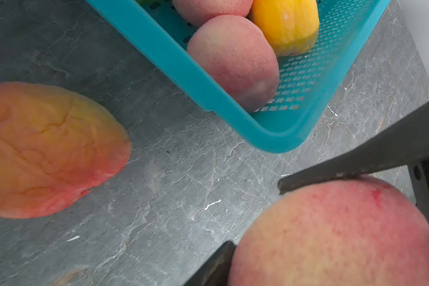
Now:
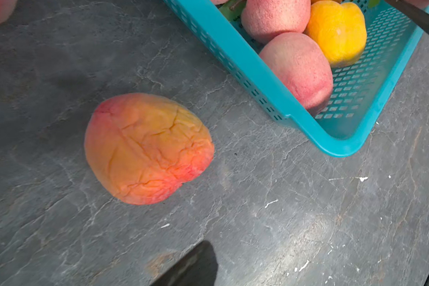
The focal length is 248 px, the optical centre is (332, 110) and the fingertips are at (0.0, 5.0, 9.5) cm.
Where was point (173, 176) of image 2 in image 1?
[66, 181]
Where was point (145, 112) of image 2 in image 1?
[22, 106]
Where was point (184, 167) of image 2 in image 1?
[82, 171]
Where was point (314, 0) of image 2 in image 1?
out of view
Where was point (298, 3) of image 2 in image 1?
out of view
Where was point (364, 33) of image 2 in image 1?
[317, 19]
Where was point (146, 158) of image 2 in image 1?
[22, 162]
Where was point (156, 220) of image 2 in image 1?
[60, 233]
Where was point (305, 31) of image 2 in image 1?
[248, 15]
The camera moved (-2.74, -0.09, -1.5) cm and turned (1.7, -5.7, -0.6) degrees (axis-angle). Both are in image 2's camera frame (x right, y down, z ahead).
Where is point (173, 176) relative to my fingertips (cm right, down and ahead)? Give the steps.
Same point in image 1: (66, 181)
Lens distortion: small
With the camera's turn undone = (66, 181) rotated by (-1.7, 5.7, 0.6) degrees = (112, 180)
Parallax in x = 112 − 173 = -61 px
Pixels from centre = 112 − 332 = -220 px
Depth = (focal length × move right − pixels from centre × move ahead) ÷ parallax = (248 × (-2.74) − (-220) × (-1.5)) ÷ (-61) = (-679.52 − 330) ÷ (-61) = -1009.52 ÷ (-61) = 16.5 cm
Right of the camera ≈ -10.5 cm
Down from the camera ≈ 4.1 cm
Offset = (right, down, depth) − fingertips = (-10.5, 4.1, 16.5) − (0.0, 5.0, 9.5) = (-10.5, -0.9, 7.0) cm
Between the fingers? no
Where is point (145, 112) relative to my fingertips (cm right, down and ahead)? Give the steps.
Same point in image 1: (22, 106)
Lens distortion: small
With the camera's turn undone = (22, 106) rotated by (-1.7, 5.7, 0.6) degrees = (78, 111)
Parallax in x = 78 − 145 = -67 px
Pixels from centre = 78 − 332 = -254 px
Depth = (focal length × move right − pixels from centre × move ahead) ÷ parallax = (248 × (-2.74) − (-254) × (-1.5)) ÷ (-67) = (-679.52 − 381) ÷ (-67) = -1060.52 ÷ (-67) = 15.8 cm
Right of the camera = (x − centre x) × depth ÷ focal length = (145 − 332) × 15.8 ÷ 248 = -11.9 cm
Down from the camera = (y − centre y) × depth ÷ focal length = (112 − 110) × 15.8 ÷ 248 = 0.1 cm
Offset = (right, down, depth) − fingertips = (-11.9, 0.1, 15.8) − (0.0, 5.0, 9.5) = (-11.9, -4.9, 6.3) cm
Between the fingers? no
